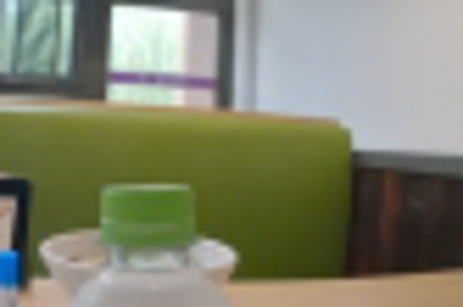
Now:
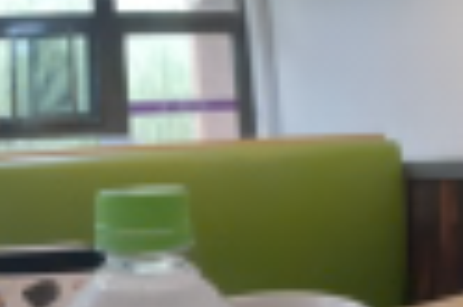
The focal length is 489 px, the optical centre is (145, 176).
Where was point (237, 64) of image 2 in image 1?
[221, 43]
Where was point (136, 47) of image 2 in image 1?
[125, 18]
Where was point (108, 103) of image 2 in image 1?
[89, 68]
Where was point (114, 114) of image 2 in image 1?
[93, 80]
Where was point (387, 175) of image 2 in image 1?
[337, 160]
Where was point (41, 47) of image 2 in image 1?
[30, 8]
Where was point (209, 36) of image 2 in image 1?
[199, 14]
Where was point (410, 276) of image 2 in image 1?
[350, 262]
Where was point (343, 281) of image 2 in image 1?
[279, 258]
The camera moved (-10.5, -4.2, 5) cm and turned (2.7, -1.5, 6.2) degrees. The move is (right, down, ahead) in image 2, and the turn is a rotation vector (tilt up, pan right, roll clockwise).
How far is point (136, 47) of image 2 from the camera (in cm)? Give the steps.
Match in image 1: (125, 18)
Lens distortion: too large to triangulate
Depth by eye ≈ 301.2 cm
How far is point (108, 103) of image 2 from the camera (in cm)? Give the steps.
Match in image 1: (89, 68)
Lens distortion: small
Corrected for the turn = (89, 68) rotated by (-2.7, 1.5, -6.2) degrees = (92, 98)
Parallax in x = 92 - 108 = -16 px
Pixels from centre = 92 - 145 = -53 px
Depth = (focal length × move right - pixels from centre × move ahead) / parallax = (489 × (-10.5) - (-53) × 5) / (-16) = (-5134.5 - (-265)) / (-16) = -4869.5 / (-16) = 304.3 cm
